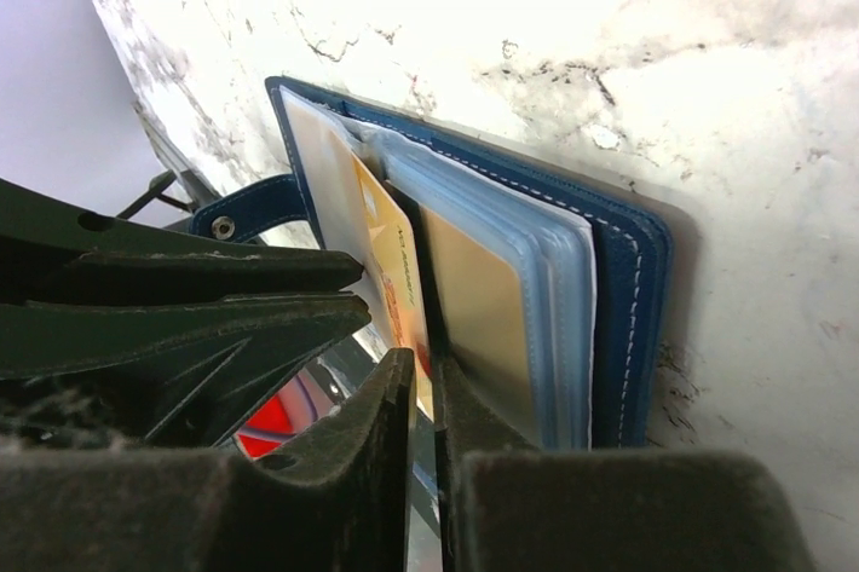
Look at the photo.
With respect to the gripper tips, the lateral displacement of the card holder near 629,230 is 0.033 m to the right.
